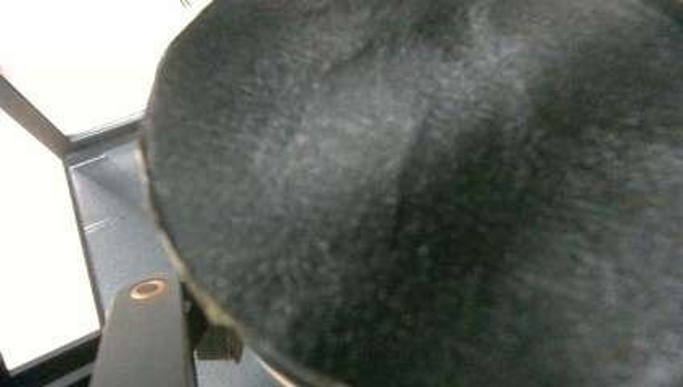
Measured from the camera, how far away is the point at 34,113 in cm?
14.9

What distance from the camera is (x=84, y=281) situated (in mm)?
144

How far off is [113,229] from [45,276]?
0.031 meters

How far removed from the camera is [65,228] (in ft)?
0.513

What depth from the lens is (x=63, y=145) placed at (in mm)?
167

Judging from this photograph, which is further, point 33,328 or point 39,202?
point 39,202

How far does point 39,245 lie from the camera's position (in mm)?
153

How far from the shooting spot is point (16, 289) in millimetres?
144

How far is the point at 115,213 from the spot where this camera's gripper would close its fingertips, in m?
0.120

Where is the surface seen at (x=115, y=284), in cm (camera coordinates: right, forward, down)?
(-9.2, 14.1, 3.7)

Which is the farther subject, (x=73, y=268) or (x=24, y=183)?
(x=24, y=183)

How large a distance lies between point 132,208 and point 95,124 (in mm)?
52

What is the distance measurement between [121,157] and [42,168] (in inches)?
1.50

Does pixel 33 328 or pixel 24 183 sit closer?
pixel 33 328

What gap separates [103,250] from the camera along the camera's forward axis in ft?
0.487

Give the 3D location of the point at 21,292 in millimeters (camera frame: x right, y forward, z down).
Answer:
(-132, 143, 41)

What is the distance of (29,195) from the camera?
0.540 ft

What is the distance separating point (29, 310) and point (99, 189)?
56mm

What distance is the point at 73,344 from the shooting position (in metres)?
0.133

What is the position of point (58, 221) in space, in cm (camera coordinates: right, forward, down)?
(-12.9, 15.8, 1.3)

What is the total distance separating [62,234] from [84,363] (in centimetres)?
5.9

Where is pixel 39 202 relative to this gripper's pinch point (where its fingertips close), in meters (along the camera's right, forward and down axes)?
(-0.151, 0.049, -0.003)
